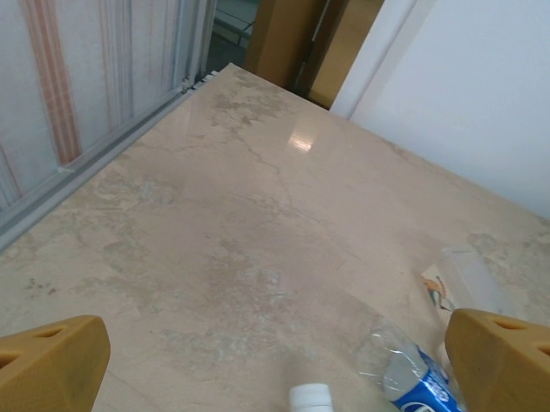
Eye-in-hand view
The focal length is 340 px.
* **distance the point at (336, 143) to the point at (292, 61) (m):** 1.269
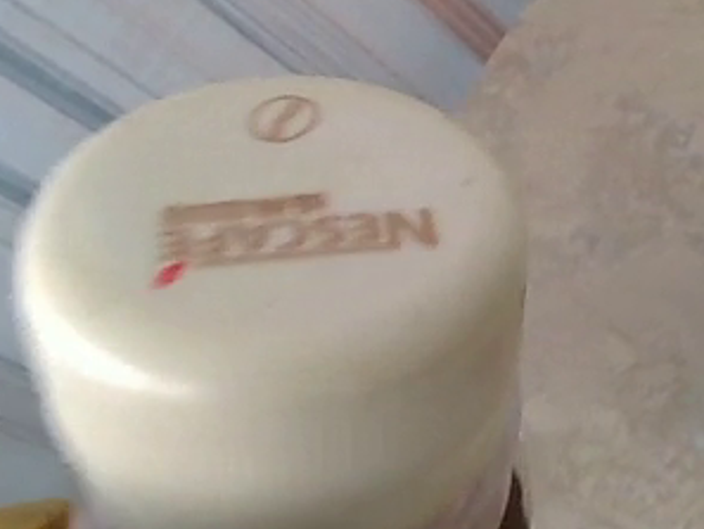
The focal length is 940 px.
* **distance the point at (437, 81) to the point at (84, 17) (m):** 0.276
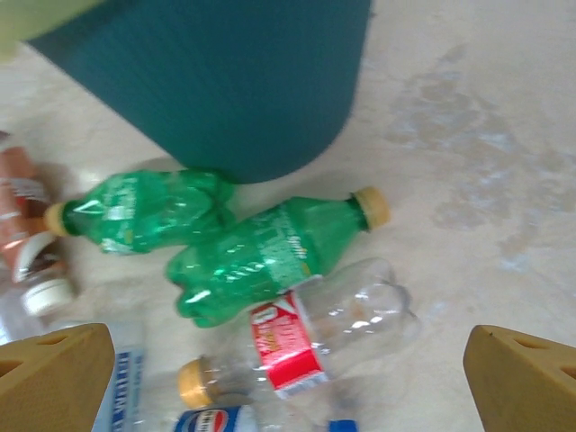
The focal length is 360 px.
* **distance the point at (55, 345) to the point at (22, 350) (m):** 0.006
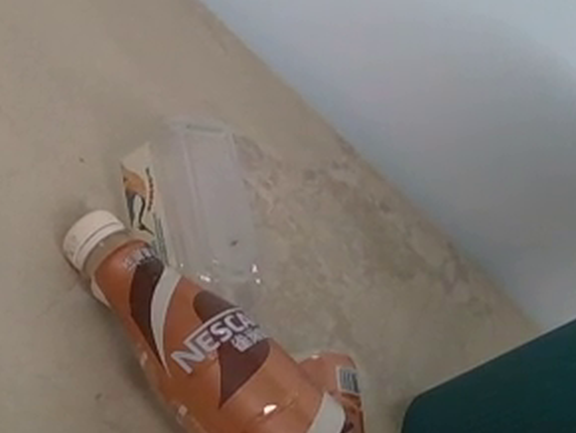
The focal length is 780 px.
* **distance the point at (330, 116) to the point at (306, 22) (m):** 0.100
